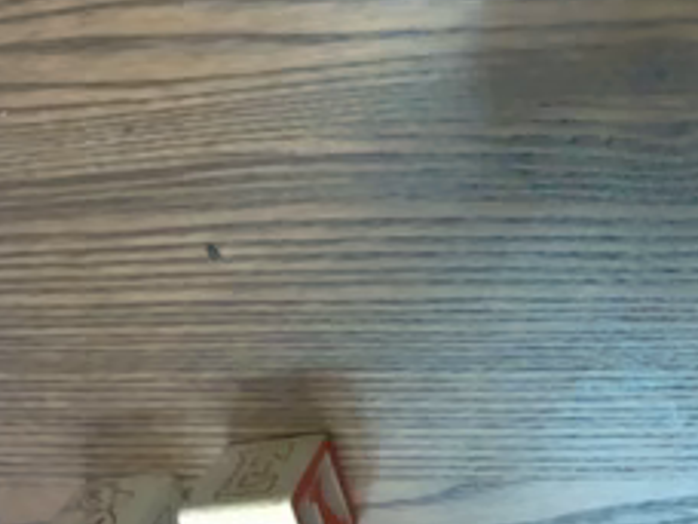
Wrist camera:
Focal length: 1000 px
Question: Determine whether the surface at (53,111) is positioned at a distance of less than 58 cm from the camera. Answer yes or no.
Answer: yes

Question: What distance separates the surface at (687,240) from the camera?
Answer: 22.0 cm

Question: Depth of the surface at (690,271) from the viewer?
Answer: 22.3 cm

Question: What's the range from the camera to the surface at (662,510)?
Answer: 24.9 cm

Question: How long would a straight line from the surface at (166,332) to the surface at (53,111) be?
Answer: 6.4 cm

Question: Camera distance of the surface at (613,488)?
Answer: 25.0 cm

